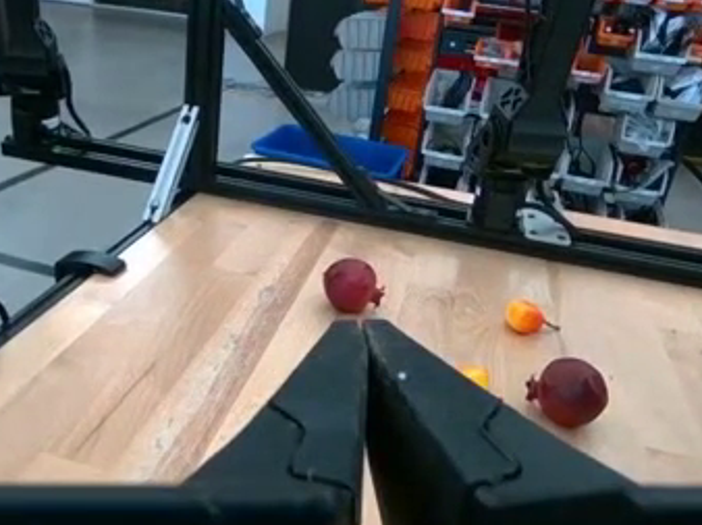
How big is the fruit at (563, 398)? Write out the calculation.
Actual size ≈ 4.7 cm
Endpoints: (547, 415), (594, 368)
Apparent size = √((594 − 547)² + (415 − 368)²) = 66 px
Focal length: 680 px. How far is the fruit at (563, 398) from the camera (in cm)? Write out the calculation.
Depth = focal length × actual size ÷ apparent size = 680 × 4.7 ÷ 66 = 48.4 cm
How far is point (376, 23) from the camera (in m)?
2.845
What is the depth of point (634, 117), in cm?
220.5
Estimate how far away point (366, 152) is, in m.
2.610
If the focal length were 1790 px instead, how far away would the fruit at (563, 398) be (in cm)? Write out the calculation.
Depth = focal length × actual size ÷ apparent size = 1790 × 4.7 ÷ 66 = 127.5 cm
